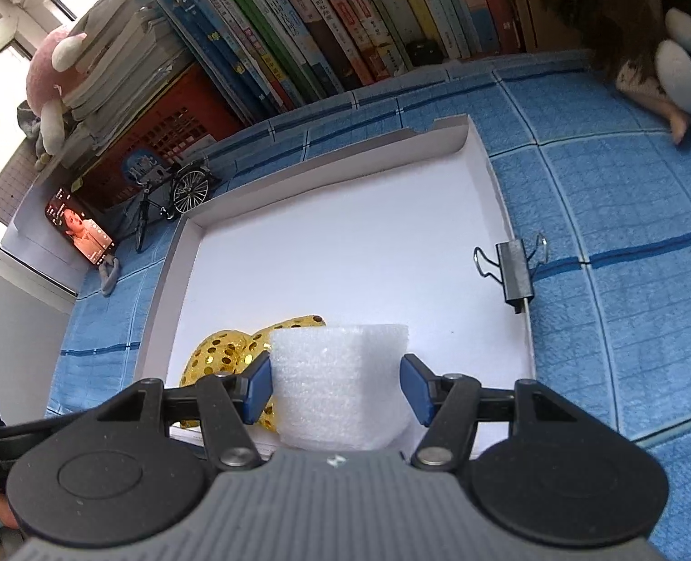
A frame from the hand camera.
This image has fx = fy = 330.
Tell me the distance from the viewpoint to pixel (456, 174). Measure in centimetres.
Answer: It's roughly 23.3 centimetres from the lens.
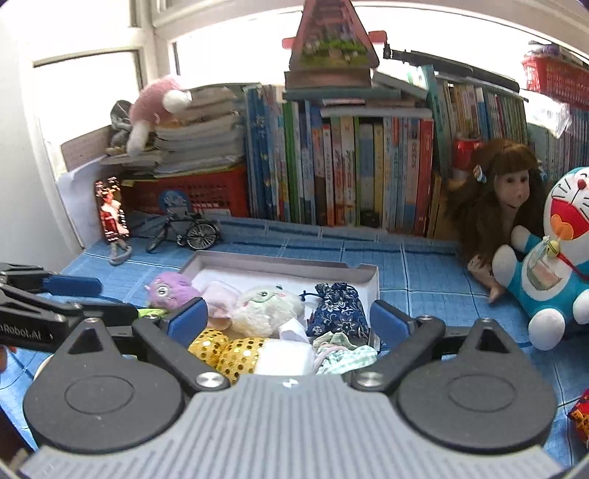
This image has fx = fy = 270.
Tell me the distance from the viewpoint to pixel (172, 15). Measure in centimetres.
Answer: It's roughly 55.6 centimetres from the lens.
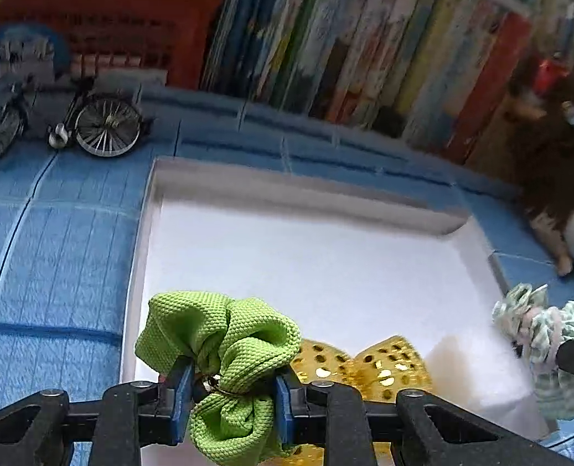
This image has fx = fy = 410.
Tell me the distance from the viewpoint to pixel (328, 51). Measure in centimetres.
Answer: It's roughly 43.2 centimetres from the lens.
